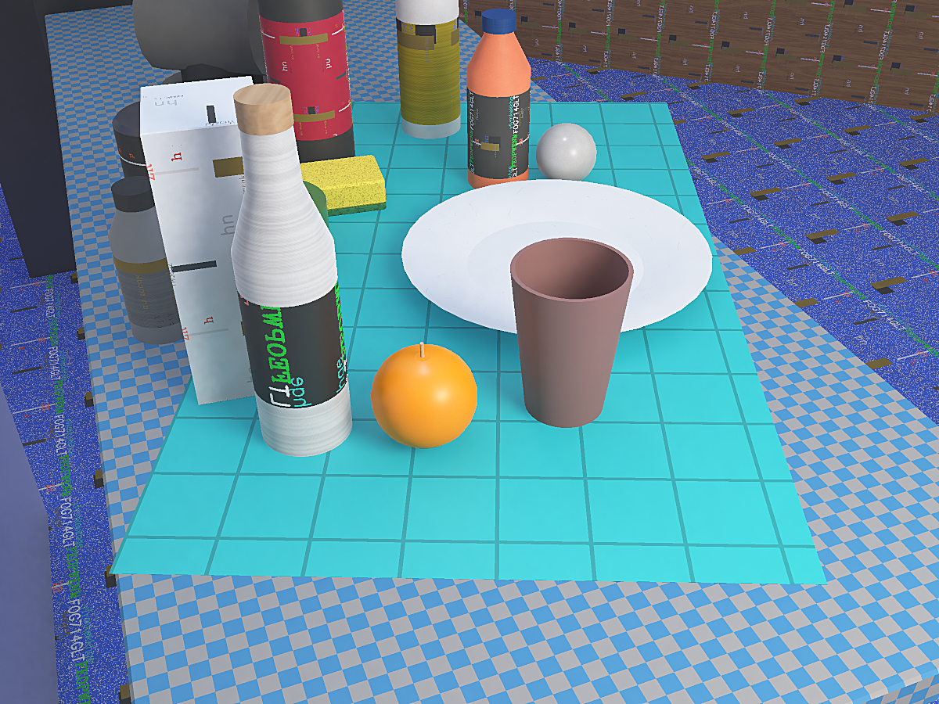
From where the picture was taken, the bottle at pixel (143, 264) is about 707 mm away.
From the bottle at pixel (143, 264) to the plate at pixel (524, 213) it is 339 mm.
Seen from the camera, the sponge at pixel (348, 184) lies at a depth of 893 mm.
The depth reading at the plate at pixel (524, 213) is 891 mm.
